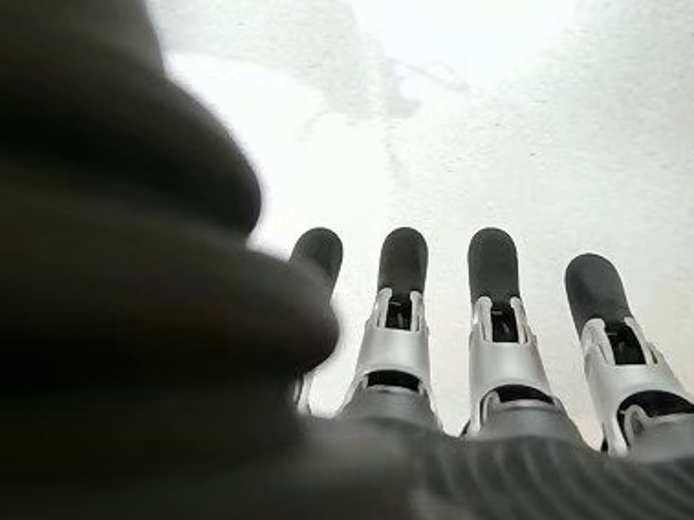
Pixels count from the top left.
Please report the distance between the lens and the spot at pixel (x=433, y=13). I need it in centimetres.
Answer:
53.6
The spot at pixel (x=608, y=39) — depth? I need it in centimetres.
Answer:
53.1
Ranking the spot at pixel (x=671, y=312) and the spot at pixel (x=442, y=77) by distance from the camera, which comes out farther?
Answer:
spot at pixel (x=671, y=312)
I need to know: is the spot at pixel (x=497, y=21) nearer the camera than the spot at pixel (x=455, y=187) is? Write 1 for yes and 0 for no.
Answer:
1
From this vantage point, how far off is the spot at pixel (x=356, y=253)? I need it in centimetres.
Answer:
68.4
